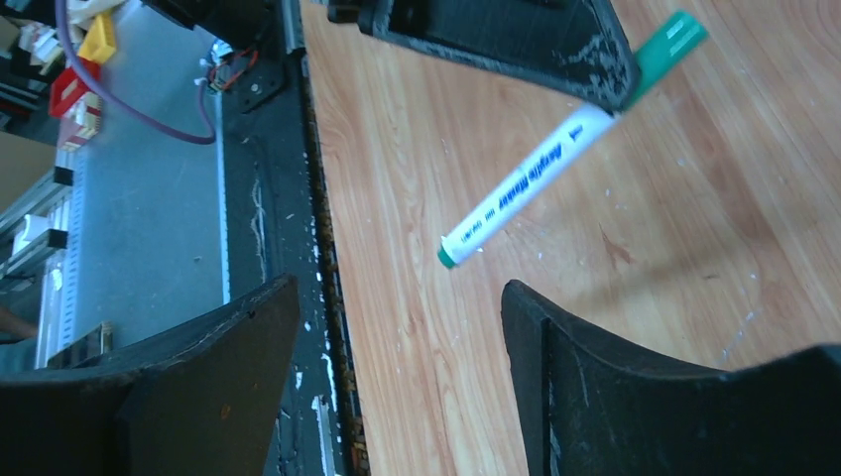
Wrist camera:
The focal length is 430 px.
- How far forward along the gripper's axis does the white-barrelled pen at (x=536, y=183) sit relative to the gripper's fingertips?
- About 3.0 cm.
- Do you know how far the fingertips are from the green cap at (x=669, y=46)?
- About 11.2 cm.
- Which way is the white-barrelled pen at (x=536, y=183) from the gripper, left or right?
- Right.
